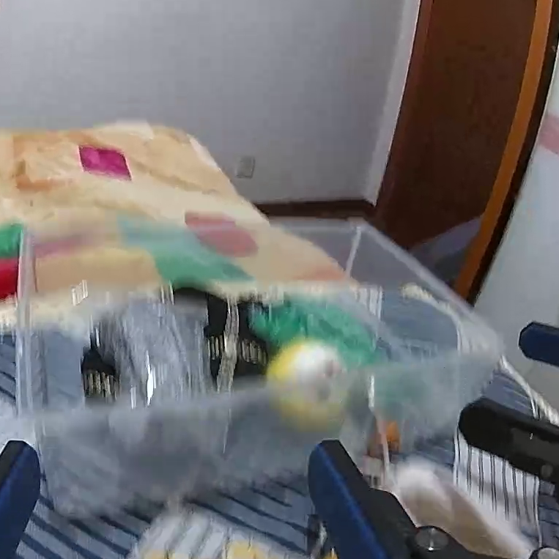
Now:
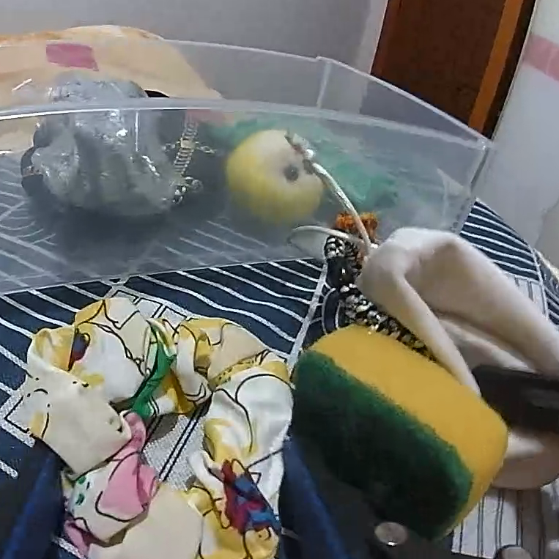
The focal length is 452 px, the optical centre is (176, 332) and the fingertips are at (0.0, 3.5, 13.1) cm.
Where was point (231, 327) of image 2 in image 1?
out of view
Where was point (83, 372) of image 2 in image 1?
out of view
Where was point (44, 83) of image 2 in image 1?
[100, 292]
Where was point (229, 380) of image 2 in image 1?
out of view
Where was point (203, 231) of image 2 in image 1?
[245, 443]
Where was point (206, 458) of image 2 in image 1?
out of view
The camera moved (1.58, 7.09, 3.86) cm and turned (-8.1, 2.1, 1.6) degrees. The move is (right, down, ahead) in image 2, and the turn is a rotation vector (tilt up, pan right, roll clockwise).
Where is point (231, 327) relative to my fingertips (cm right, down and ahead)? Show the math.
Same point in image 1: out of view, so can't triangulate
Depth by eye ~ 14.4 cm
Right of the camera = (x - centre x) * depth / focal length = (231 - 176) * 14.4 / 452 = 1.8 cm
Down from the camera = (y - centre y) * depth / focal length = (327 - 332) * 14.4 / 452 = -0.2 cm
Offset = (right, down, depth) - fingertips = (1.8, -0.2, 14.4) - (0.0, 3.5, 13.1) = (1.8, -3.7, 1.3) cm
Between the fingers? no
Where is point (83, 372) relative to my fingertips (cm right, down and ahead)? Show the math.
Same point in image 1: out of view, so can't triangulate
Depth by eye ~ 11.8 cm
Right of the camera = (x - centre x) * depth / focal length = (83 - 176) * 11.8 / 452 = -2.4 cm
Down from the camera = (y - centre y) * depth / focal length = (372 - 332) * 11.8 / 452 = 1.0 cm
Offset = (right, down, depth) - fingertips = (-2.4, 1.0, 11.8) - (0.0, 3.5, 13.1) = (-2.4, -2.5, -1.3) cm
Between the fingers? no
